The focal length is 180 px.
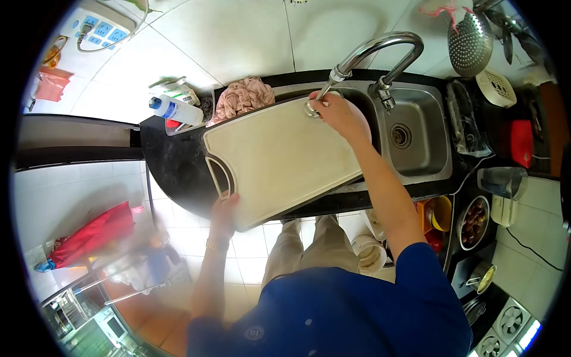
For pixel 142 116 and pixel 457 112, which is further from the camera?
pixel 142 116

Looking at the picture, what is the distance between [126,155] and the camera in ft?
4.505

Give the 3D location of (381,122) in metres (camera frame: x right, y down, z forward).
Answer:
(0.287, -0.206, 0.535)

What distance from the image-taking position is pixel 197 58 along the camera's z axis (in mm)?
345

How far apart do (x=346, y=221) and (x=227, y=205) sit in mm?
1218

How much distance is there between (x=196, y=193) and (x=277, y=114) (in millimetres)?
408

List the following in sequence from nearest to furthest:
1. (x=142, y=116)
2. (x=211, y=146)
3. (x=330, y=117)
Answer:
(x=330, y=117)
(x=211, y=146)
(x=142, y=116)

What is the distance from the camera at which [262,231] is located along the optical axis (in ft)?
4.758

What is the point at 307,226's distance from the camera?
4.437 ft

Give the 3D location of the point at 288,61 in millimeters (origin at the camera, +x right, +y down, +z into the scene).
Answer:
(-20, -363, 450)

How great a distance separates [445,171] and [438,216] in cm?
48.3

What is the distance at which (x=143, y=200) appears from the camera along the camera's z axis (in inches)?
57.33

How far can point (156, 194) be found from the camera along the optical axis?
4.823ft

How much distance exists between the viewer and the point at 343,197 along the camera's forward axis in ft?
1.859

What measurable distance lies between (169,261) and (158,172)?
1357 mm

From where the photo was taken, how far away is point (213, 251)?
410mm

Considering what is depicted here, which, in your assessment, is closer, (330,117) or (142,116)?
(330,117)

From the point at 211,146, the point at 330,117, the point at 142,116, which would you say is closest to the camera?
the point at 330,117

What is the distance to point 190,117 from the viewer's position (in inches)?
19.78

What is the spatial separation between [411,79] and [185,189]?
3.240 feet

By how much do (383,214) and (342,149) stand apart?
0.793 feet

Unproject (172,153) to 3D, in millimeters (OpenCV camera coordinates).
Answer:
(-473, -122, 585)
